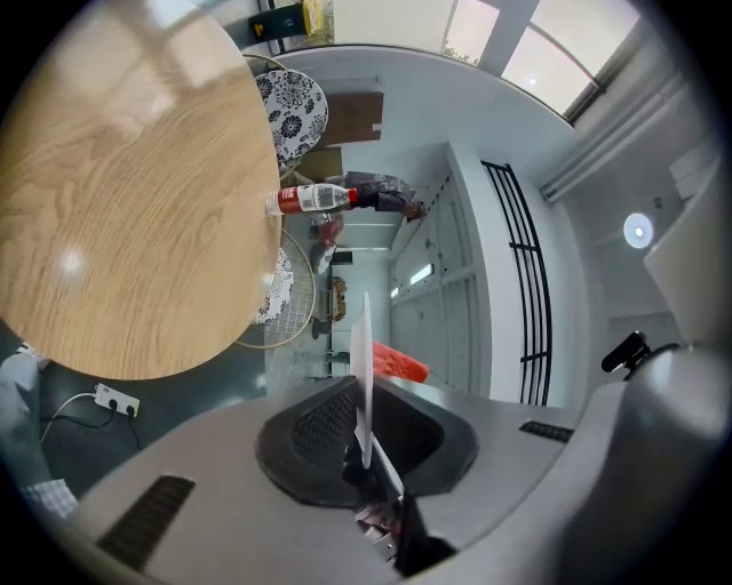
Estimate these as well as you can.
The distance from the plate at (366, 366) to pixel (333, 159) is 2.99 meters.
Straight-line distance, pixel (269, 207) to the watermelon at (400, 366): 0.42 meters.
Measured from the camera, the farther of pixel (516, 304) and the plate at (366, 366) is pixel (516, 304).
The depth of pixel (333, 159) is 2.23 meters.
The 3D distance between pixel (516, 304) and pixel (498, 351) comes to 0.56 meters.
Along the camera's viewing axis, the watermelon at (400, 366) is 0.13 meters out.
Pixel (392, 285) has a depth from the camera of 5.14 meters.
